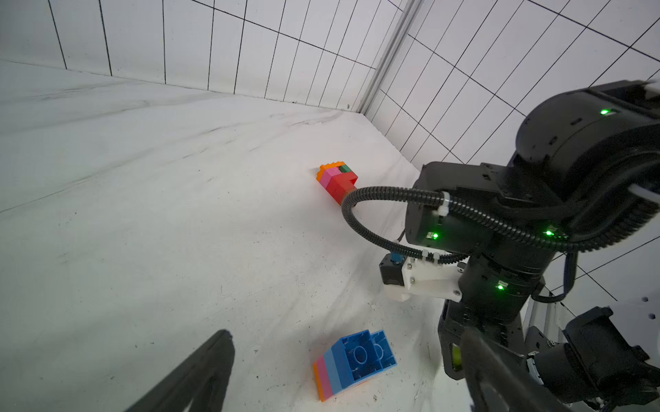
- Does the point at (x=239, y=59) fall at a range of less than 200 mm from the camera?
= No.
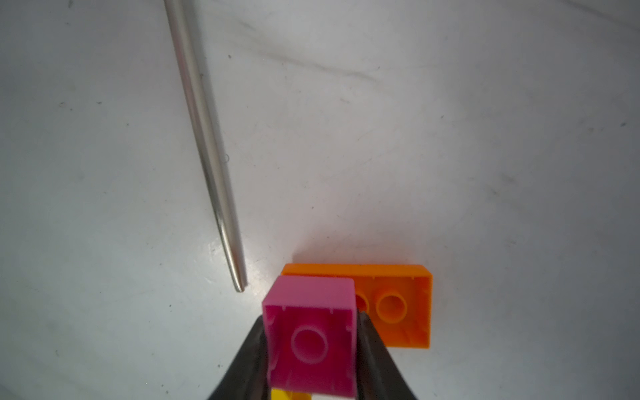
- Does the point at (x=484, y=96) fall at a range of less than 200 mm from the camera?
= Yes.
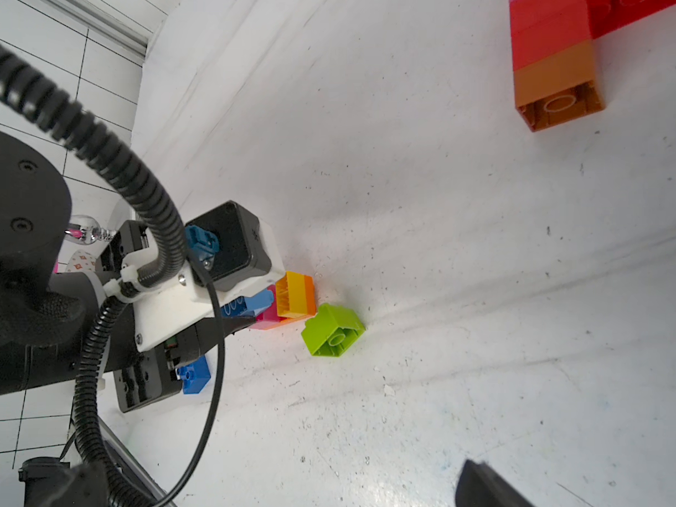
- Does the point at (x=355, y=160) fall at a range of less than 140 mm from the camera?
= No.
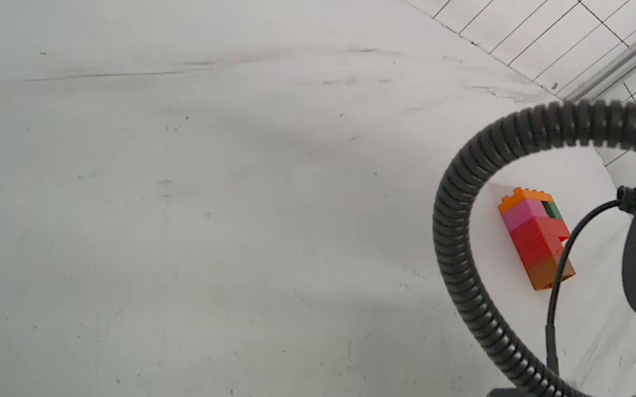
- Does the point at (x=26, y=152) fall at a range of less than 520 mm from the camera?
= Yes.
